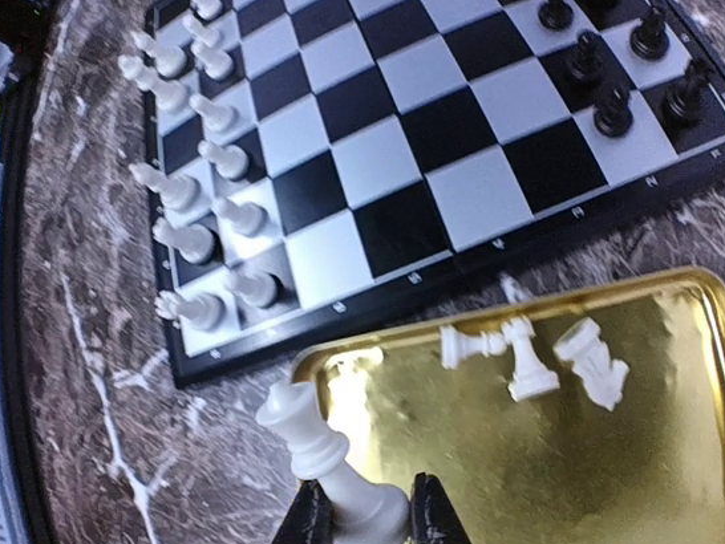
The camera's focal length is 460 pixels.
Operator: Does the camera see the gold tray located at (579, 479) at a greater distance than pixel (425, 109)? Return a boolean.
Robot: False
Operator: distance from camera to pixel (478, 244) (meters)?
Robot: 0.161m
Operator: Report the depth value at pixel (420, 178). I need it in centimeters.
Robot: 17.4cm
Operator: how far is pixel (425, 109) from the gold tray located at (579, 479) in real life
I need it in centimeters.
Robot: 15.8cm
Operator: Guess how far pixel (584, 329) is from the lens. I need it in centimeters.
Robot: 14.1cm
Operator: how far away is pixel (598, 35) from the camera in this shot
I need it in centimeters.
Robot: 15.6cm
